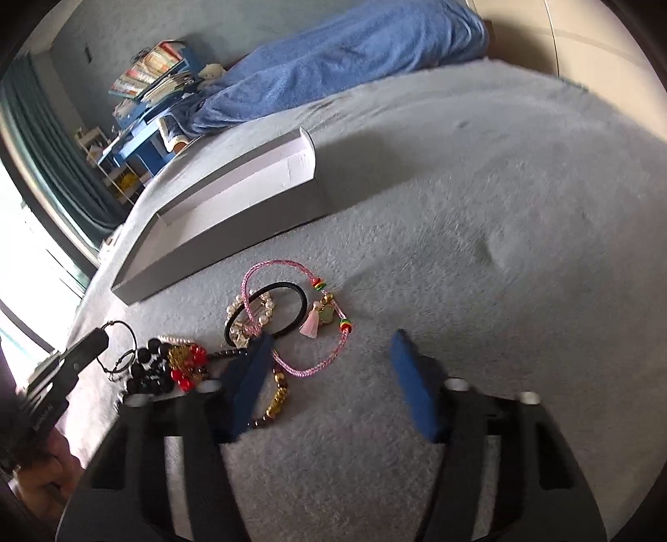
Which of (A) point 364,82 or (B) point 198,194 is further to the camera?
(A) point 364,82

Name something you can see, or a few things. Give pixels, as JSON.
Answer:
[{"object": "bangle ring", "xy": [123, 346]}, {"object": "pink cord bracelet", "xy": [308, 368]}, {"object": "black hair tie", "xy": [304, 304]}, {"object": "pearl bracelet", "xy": [267, 308]}]

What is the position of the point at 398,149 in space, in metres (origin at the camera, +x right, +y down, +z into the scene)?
(0.078, -0.141, 0.260)

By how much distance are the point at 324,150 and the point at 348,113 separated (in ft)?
0.572

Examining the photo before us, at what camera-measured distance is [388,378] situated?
0.115 m

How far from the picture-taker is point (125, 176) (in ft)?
5.146

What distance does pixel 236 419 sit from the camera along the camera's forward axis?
0.066m

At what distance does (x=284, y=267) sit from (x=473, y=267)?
0.135 meters

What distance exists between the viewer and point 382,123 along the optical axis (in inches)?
13.33

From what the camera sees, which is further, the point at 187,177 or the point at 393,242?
the point at 187,177

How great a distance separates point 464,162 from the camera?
0.205 metres

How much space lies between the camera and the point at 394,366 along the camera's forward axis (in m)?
0.109

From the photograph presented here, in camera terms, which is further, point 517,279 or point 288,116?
point 288,116

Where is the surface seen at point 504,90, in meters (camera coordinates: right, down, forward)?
(0.344, -0.361, 0.317)

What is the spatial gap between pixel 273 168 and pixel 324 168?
0.301ft

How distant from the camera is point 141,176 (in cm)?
167.3

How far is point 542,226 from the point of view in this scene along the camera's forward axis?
0.427 feet

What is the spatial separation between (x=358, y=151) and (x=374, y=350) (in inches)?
9.85
